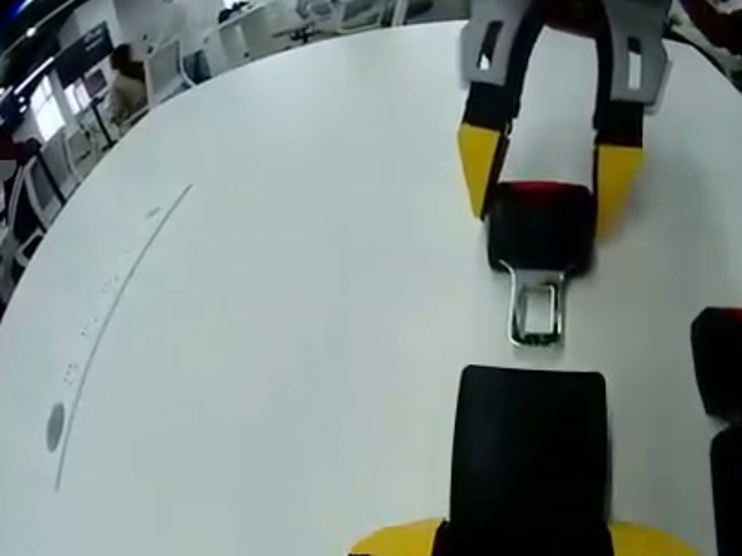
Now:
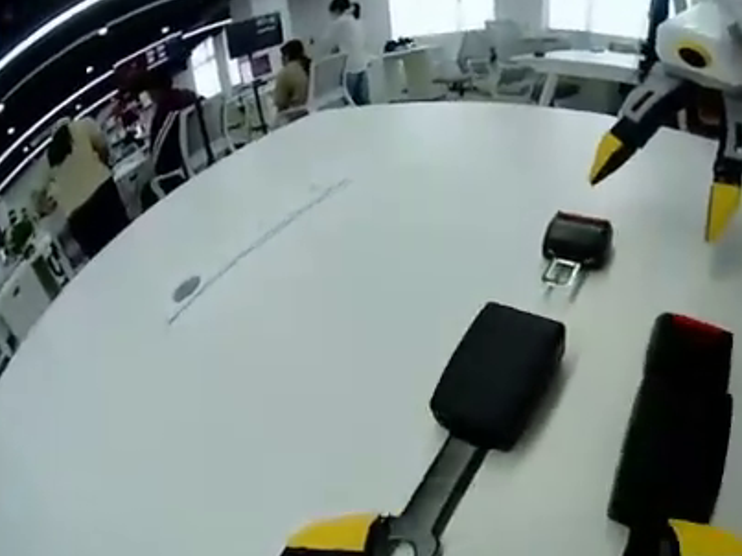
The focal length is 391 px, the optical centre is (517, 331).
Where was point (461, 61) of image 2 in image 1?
[300, 8]
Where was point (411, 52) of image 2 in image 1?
[247, 14]
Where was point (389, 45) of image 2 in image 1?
[223, 14]
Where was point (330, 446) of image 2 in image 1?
out of view
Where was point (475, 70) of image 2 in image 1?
[317, 13]
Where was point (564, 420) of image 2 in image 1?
[627, 498]
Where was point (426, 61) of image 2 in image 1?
[264, 18]
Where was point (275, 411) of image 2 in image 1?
out of view
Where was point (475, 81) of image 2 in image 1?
[319, 24]
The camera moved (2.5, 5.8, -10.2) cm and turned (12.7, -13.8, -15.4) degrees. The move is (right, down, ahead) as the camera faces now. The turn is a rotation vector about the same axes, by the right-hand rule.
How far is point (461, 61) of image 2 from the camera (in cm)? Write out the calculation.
Same point in image 1: (300, 8)
Lens distortion: too large to triangulate
Depth by eye: about 302.3 cm
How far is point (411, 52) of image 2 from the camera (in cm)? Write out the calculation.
Same point in image 1: (247, 14)
Lens distortion: too large to triangulate
Depth by eye: about 327.0 cm
